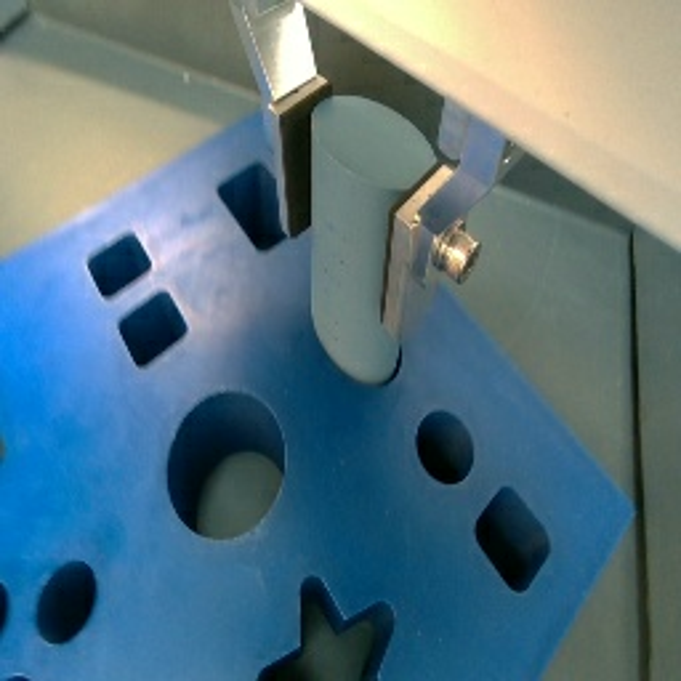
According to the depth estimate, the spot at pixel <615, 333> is 9.8 in from the camera.
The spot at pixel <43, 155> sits 11.1 in from the camera.
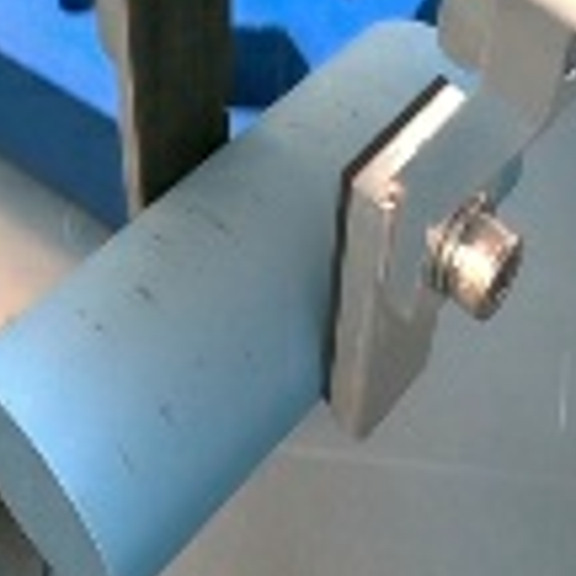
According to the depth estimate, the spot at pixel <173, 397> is 4.5 in from the camera.
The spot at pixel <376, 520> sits 11.5 in from the camera.
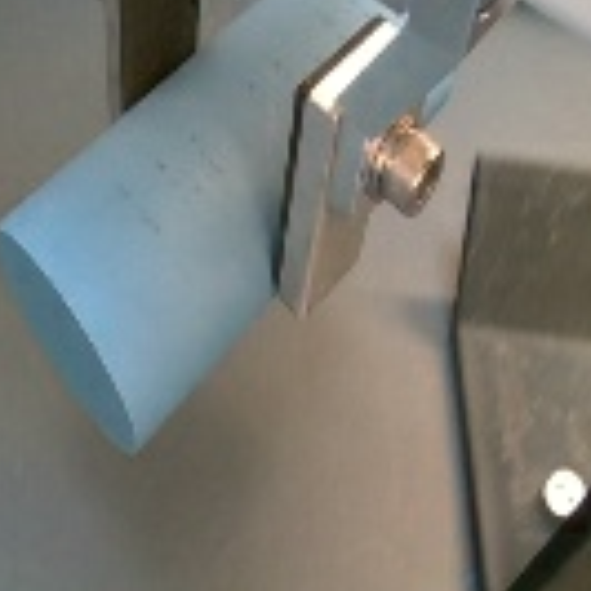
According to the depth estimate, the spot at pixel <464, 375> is 8.8 in from the camera.
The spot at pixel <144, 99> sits 6.0 in from the camera.
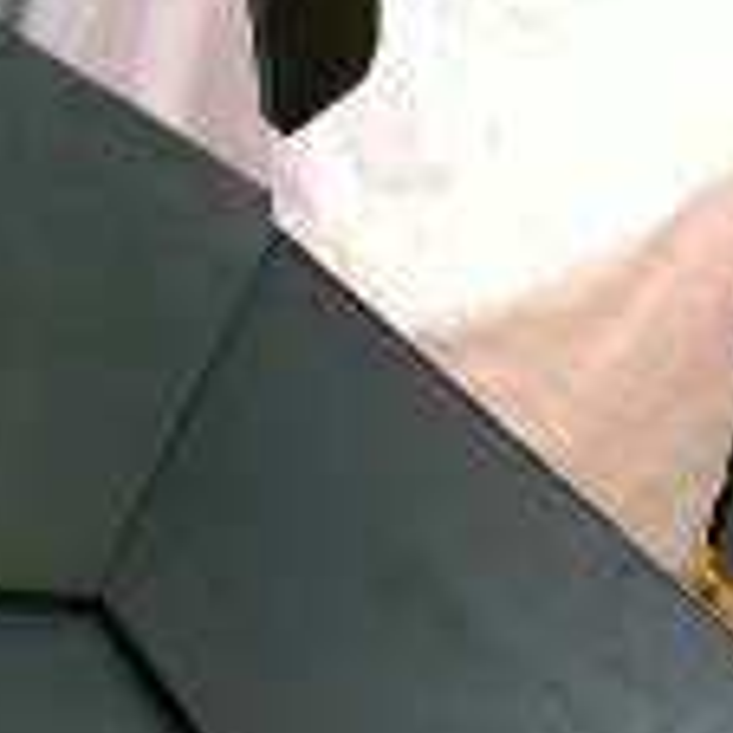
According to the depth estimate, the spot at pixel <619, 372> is 23.1 in from the camera.
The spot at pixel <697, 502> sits 22.3 in from the camera.
